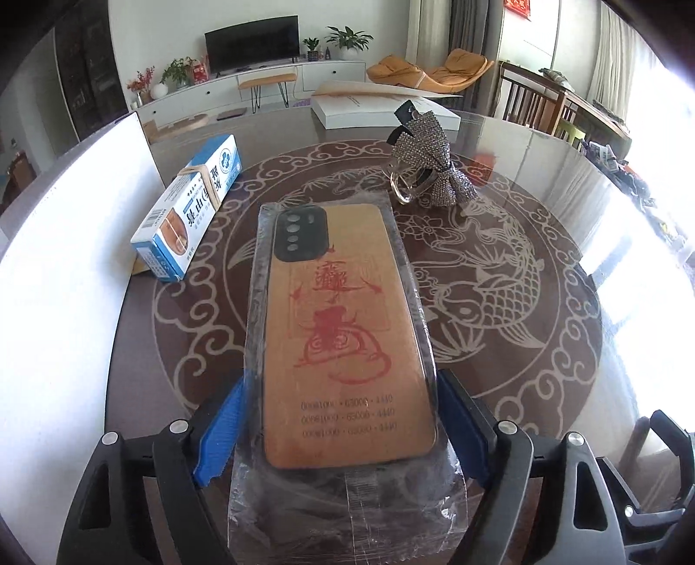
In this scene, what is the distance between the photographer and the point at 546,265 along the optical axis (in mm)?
171

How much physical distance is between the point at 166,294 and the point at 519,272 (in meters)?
0.251

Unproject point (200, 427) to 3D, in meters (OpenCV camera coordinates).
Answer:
(-0.043, 0.038, 0.066)

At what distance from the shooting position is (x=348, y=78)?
1893mm

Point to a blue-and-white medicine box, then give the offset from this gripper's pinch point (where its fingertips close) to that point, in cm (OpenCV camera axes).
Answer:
[187,209], offset (-10.6, -9.8, 2.4)

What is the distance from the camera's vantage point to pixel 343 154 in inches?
9.85

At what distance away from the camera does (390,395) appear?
0.094 metres

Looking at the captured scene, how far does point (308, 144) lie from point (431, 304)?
233 millimetres

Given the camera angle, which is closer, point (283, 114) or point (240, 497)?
point (240, 497)

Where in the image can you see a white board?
(65,217)

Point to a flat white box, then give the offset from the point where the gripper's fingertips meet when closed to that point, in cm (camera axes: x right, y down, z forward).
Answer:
[382, 109], offset (5.6, -29.2, 15.8)

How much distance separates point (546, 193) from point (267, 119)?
40.8 centimetres

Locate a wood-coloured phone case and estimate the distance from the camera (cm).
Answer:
(343, 326), 11.0 cm

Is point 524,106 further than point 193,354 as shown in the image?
Yes

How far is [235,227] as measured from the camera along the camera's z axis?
0.613 feet

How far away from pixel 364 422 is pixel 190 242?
0.525 feet

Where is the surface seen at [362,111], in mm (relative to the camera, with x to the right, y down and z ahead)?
(28, -246, 284)

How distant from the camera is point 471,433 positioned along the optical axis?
2.65 inches

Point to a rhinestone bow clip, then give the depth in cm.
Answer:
[428,174], 17.8 cm

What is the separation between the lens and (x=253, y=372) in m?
0.108

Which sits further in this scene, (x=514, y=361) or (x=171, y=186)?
(x=171, y=186)

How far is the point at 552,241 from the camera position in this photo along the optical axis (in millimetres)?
188
